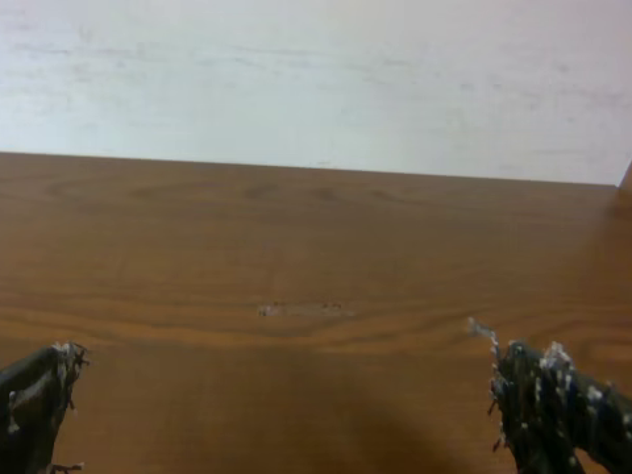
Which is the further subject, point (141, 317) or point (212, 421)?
point (141, 317)

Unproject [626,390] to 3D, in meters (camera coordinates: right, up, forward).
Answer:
(0.226, -0.112, 0.335)

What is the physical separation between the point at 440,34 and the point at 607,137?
29.9cm

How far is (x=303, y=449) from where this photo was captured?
25.7cm

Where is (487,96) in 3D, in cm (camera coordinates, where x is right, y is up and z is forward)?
(22.9, 18.8, 59.5)

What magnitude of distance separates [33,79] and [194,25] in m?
0.221

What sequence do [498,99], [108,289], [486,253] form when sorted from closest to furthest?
[108,289] < [486,253] < [498,99]

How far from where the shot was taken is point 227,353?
310 millimetres

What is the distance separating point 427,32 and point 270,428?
49.4 centimetres

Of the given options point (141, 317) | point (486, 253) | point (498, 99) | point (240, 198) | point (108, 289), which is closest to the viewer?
point (141, 317)

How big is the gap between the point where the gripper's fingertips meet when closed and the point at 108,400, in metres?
0.220

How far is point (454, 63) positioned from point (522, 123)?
136 millimetres

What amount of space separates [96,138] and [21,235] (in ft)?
0.682

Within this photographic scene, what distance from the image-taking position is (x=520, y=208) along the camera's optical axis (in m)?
0.585

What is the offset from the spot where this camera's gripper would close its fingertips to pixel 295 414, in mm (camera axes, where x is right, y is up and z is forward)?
(-4, -80, 181)

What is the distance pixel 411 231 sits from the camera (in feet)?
1.636

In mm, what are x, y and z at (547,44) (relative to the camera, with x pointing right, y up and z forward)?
(292, 245, 569)

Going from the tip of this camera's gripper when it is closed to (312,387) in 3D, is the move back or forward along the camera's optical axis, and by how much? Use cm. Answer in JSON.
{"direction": "forward", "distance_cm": 20.0}

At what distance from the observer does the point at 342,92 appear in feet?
1.862

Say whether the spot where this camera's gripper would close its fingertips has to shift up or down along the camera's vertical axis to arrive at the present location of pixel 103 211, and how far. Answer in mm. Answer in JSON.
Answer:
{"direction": "up", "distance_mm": 63}

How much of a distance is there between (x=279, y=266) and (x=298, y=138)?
24.7 centimetres

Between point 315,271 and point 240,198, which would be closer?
point 315,271

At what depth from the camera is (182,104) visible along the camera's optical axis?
0.549 m

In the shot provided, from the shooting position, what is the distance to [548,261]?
479 millimetres

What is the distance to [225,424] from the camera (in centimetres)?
26.2

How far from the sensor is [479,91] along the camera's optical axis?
59.0 centimetres

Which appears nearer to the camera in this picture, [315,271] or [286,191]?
[315,271]
